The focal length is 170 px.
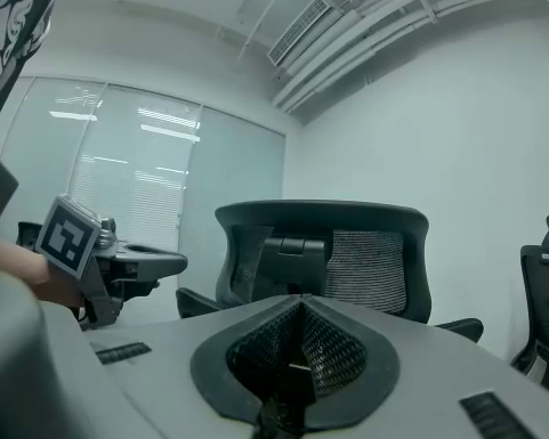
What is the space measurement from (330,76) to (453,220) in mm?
1802

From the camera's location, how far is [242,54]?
4.928 feet

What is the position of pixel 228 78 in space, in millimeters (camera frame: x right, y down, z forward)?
(-622, -1699, 1728)

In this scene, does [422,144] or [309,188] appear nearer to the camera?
[422,144]

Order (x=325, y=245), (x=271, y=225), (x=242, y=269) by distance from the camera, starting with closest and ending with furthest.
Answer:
(x=325, y=245) → (x=271, y=225) → (x=242, y=269)

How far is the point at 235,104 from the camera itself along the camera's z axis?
70.72 inches

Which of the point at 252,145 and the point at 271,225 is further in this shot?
the point at 252,145

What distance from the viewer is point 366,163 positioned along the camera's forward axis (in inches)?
53.56

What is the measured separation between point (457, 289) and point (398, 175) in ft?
3.02

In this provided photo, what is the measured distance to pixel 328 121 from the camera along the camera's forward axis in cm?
185.0

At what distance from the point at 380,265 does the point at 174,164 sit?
72.01 inches

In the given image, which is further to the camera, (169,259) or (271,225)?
(169,259)

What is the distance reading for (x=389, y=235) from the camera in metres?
0.16

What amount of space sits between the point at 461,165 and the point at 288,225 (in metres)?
1.32

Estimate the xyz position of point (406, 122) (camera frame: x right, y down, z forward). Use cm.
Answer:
(104.8, -78.6, 101.1)

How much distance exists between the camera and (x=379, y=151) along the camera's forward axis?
4.089ft

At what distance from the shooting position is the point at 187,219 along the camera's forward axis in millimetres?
1591

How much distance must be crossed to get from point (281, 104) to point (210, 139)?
1095mm

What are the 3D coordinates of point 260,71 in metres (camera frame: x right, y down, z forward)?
(-0.263, -2.014, 1.910)

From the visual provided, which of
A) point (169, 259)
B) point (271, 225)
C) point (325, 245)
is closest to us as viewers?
point (325, 245)

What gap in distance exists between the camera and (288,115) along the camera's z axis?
7.046ft

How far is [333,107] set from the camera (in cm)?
176.8

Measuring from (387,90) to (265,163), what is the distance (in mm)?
1524
